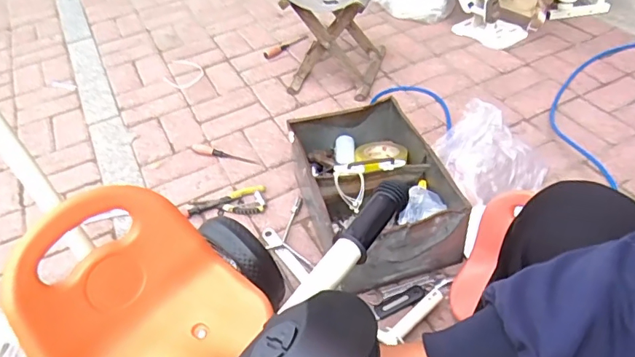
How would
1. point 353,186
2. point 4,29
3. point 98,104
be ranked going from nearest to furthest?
point 353,186 → point 98,104 → point 4,29

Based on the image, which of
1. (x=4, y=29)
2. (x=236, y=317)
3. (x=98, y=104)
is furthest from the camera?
(x=4, y=29)

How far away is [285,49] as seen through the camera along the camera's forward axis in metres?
1.622

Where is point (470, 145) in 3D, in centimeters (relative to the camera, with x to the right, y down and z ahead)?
(35.4, -7.7, 111.8)

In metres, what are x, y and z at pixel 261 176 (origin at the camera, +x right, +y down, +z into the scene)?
(-0.143, -0.005, 1.233)

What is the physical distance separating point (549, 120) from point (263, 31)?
0.986 meters

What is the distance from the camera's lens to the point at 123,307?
0.594 metres

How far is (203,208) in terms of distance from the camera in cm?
116.8

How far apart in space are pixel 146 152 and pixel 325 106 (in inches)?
20.35

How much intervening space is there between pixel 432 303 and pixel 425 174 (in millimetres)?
292

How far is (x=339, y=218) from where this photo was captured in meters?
1.086

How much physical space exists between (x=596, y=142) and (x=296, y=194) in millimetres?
752

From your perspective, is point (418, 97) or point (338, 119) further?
point (418, 97)

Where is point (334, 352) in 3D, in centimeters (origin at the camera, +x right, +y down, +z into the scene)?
(1.0, 10.1, 28.2)

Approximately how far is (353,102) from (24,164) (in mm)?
972

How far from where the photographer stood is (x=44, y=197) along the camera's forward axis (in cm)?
58.3

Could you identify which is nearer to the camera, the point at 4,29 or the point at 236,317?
the point at 236,317

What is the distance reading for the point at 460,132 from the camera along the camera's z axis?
1.181m

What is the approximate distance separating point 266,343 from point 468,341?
166 mm

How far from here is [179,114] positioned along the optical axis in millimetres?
1434

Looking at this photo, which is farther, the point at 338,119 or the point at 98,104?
the point at 98,104

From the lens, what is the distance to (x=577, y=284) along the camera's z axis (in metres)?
0.345

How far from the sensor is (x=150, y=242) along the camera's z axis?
605 millimetres
